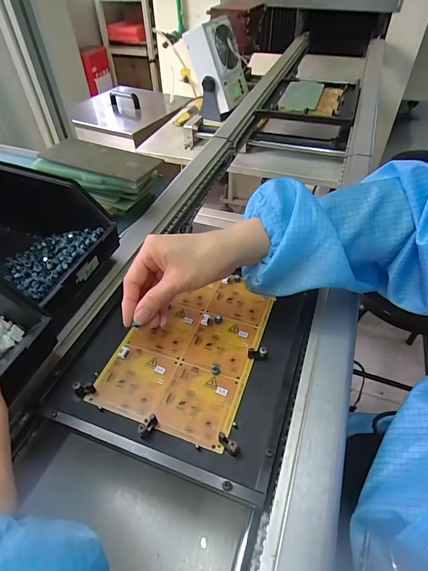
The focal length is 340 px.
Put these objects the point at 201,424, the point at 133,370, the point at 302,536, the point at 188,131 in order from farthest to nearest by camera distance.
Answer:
the point at 188,131
the point at 133,370
the point at 201,424
the point at 302,536

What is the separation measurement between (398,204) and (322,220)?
0.08 meters

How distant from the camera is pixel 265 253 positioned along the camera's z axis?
1.084ft

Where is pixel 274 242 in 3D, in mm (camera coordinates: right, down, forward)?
(57, -40, 319)

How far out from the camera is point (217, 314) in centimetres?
39.9

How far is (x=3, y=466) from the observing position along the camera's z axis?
7.25 inches

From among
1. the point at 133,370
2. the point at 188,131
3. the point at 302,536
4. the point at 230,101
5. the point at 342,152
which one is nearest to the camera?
the point at 302,536

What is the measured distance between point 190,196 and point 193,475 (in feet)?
1.44

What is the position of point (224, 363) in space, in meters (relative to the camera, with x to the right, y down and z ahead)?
(0.011, 0.082, 0.354)

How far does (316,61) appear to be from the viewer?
1482 mm

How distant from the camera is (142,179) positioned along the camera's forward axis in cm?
49.6

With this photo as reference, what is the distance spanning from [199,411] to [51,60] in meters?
0.61

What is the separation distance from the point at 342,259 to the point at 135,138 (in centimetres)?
100.7

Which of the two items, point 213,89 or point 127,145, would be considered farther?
point 127,145

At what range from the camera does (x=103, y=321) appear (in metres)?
0.40

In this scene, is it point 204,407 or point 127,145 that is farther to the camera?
point 127,145

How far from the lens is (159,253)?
32.1 centimetres

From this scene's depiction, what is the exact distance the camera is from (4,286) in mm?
310

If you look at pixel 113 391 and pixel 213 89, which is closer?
pixel 113 391

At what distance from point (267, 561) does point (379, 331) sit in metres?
1.17

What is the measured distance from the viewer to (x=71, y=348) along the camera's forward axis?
1.220 ft

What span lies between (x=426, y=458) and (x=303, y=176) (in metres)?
0.70

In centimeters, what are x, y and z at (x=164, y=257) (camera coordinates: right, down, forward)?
(-4.7, -2.7, 32.1)
